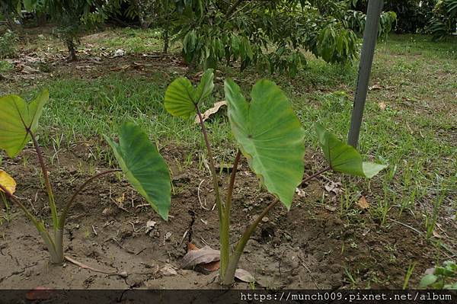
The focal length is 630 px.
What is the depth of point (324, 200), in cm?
221.9
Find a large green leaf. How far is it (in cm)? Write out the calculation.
Position in the image: (269, 136)
Opposite edges: (229, 79), (290, 204)
Size in pixels = √((290 − 229)² + (204 − 79)²) = 139 px
Real size ≈ 36.6 cm
Distance from the camera = focal length × real size ÷ size in pixels = 630 × 36.6 ÷ 139 = 165.9 cm
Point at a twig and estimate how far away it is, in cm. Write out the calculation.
Position in the image: (86, 266)
Opposite edges: (65, 258), (116, 273)
Size in pixels = √((116 − 65)² + (273 − 258)²) = 53 px
Real size ≈ 16.6 cm
Distance from the camera = focal length × real size ÷ size in pixels = 630 × 16.6 ÷ 53 = 197.3 cm
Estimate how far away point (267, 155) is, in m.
1.62
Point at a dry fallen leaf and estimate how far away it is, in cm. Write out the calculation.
Position in the image: (201, 258)
Opposite edges: (183, 257), (218, 260)
Size in pixels = √((218 − 183)² + (260 − 257)²) = 35 px
Real size ≈ 11.3 cm
Distance from the camera = focal length × real size ÷ size in pixels = 630 × 11.3 ÷ 35 = 203.4 cm
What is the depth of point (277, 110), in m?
1.68
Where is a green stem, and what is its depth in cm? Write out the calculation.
Position in the image: (218, 200)
Opposite edges: (196, 104), (222, 276)
Size in pixels = √((222 − 196)² + (276 − 104)²) = 174 px
Real size ≈ 50.1 cm
Distance from the camera = focal length × real size ÷ size in pixels = 630 × 50.1 ÷ 174 = 181.4 cm
